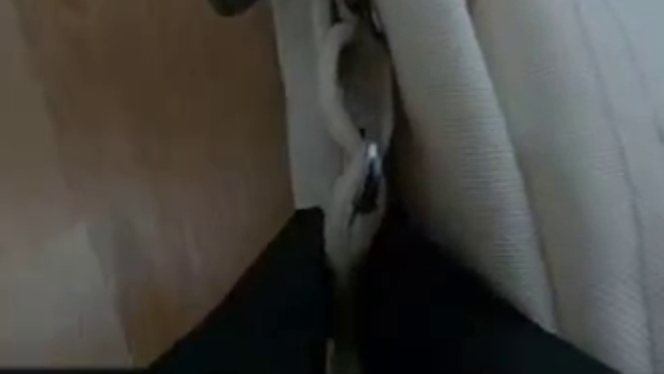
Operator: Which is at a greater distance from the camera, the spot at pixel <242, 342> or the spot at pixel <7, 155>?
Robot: The spot at pixel <7, 155>.
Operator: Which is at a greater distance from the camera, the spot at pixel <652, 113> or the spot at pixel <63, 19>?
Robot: The spot at pixel <63, 19>.
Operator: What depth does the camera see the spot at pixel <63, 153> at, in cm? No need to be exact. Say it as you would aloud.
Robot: Fourteen centimetres.
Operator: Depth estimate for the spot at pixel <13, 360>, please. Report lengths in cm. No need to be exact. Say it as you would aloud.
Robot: Thirteen centimetres.
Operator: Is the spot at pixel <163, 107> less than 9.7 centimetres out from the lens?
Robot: No.
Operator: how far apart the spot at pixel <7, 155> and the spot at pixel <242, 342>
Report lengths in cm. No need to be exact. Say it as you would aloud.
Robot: Ten centimetres.
